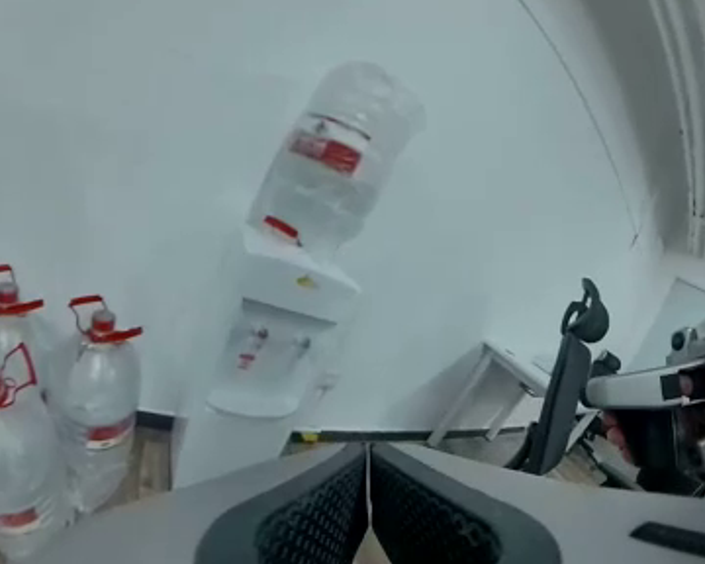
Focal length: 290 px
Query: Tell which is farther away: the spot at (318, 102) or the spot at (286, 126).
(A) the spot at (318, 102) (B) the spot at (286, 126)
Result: (B)
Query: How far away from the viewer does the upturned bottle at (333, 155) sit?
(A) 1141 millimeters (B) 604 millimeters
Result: (B)
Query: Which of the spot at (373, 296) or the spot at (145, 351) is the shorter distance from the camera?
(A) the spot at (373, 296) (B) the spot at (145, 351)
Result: (B)
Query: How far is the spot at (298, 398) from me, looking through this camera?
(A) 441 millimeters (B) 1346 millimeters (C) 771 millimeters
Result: (C)
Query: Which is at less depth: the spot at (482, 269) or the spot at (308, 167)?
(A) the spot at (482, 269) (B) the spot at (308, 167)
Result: (B)
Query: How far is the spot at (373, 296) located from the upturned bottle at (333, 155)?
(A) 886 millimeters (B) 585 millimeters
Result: (B)
